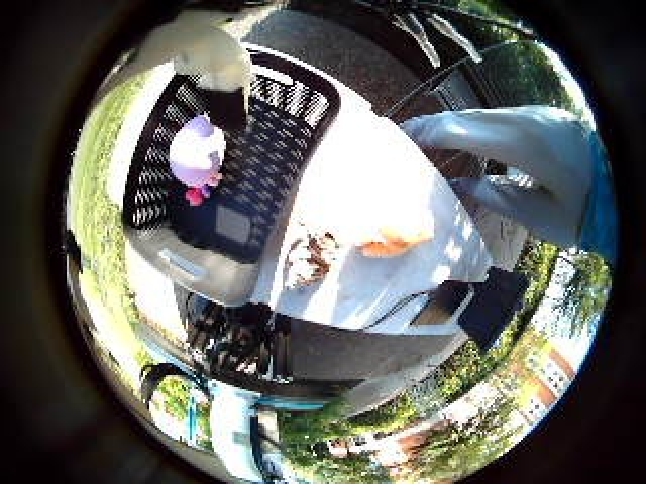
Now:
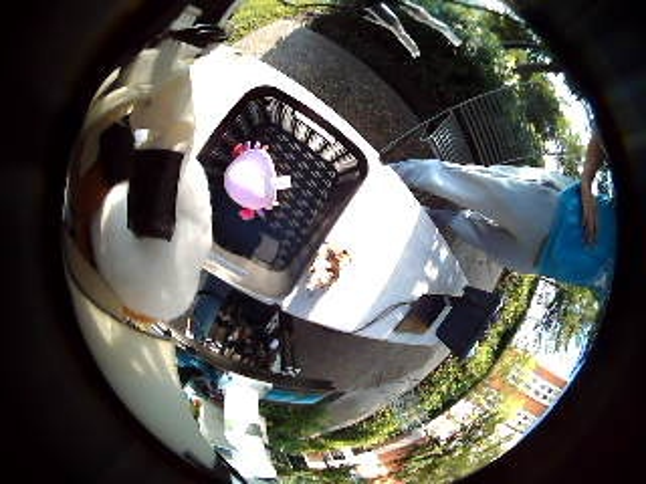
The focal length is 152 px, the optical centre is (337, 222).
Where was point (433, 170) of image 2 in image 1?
[447, 120]
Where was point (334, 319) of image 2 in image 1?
[337, 318]
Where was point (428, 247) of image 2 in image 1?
[450, 222]
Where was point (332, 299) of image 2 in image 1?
[328, 295]
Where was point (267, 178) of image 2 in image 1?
[209, 145]
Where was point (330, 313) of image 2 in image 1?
[330, 311]
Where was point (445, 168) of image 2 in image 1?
[461, 115]
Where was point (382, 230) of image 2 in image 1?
[387, 203]
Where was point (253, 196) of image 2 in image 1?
[197, 172]
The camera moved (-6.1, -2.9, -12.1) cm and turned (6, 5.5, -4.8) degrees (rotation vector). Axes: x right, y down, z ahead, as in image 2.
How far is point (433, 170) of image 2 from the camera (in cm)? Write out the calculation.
In image 1: (447, 120)
Lens distortion: too large to triangulate
Depth ≈ 55.1 cm
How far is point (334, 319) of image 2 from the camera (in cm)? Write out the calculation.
In image 1: (337, 318)
Lens distortion: too large to triangulate
Depth ≈ 51.3 cm
